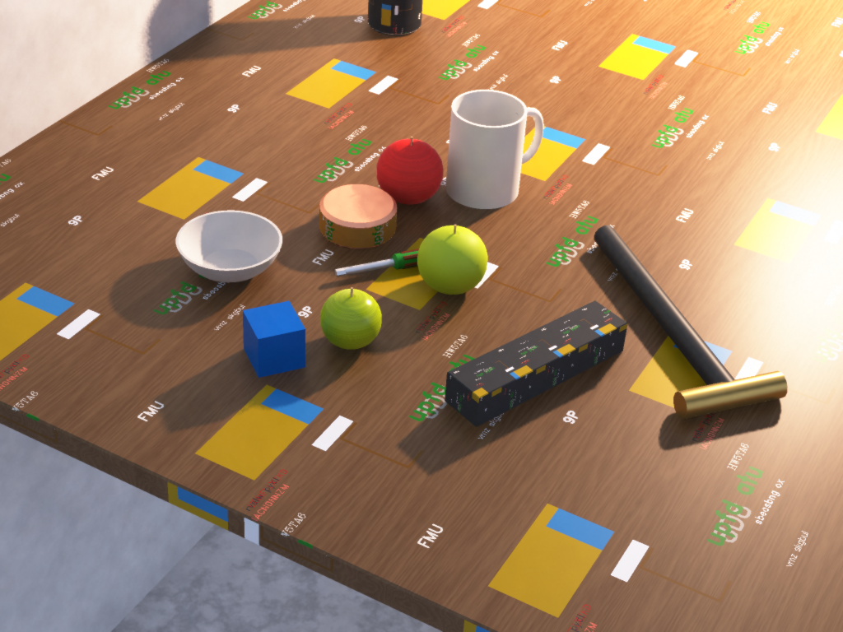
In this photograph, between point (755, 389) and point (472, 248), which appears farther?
point (472, 248)

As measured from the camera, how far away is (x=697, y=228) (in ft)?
5.549

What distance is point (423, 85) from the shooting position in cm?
192.3

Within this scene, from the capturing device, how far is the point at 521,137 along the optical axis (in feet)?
5.469

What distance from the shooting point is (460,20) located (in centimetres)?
207.5

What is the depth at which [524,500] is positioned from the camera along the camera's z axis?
1.327 metres

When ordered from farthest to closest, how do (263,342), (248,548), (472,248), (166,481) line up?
(248,548), (472,248), (263,342), (166,481)

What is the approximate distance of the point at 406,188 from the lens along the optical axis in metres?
1.657

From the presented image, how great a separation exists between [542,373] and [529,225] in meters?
0.297

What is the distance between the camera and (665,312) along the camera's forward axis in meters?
1.523

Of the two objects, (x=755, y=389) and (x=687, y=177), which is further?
(x=687, y=177)

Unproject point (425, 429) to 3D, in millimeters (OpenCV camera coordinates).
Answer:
(3, 107, 1395)

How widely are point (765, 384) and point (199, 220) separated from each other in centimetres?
61.2

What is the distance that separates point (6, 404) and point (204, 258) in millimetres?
287

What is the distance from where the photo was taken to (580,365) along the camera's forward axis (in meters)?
1.466

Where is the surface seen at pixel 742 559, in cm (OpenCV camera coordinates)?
(27.7, 21.0, 128.5)

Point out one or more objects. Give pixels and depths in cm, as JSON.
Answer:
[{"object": "bowl", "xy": [229, 244], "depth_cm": 160.5}, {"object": "cube", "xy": [274, 339], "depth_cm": 142.1}]

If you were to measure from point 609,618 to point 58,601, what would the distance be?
1198mm
